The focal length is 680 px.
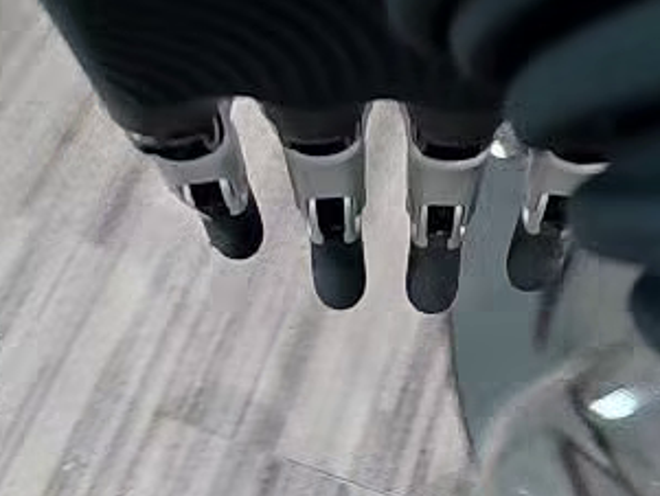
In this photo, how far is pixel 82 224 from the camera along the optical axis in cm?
68.0

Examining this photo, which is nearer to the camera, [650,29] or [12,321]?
[650,29]

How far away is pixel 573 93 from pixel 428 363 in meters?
0.64

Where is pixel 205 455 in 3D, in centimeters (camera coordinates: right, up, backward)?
(-11.3, -18.7, -60.9)

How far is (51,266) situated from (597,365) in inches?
20.80

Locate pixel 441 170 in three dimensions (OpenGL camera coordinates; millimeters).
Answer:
(21, 14, -128)

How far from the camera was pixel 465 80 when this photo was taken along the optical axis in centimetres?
8.4

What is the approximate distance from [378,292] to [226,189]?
0.56m

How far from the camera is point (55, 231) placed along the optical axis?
67.2 centimetres

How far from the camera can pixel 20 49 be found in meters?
0.74

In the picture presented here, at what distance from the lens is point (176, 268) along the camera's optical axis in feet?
2.23

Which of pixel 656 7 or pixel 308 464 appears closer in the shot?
pixel 656 7

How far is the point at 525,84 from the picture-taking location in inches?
2.79

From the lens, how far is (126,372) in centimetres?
62.9

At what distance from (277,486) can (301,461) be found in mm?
31

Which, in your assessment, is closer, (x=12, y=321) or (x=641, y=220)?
(x=641, y=220)

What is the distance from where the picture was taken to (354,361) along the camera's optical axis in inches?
26.61

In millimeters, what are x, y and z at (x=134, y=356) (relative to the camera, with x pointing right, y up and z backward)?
(-176, -100, -636)

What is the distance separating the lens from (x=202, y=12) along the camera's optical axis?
8.5cm

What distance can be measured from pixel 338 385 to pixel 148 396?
0.576 ft

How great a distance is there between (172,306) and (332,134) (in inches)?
21.81
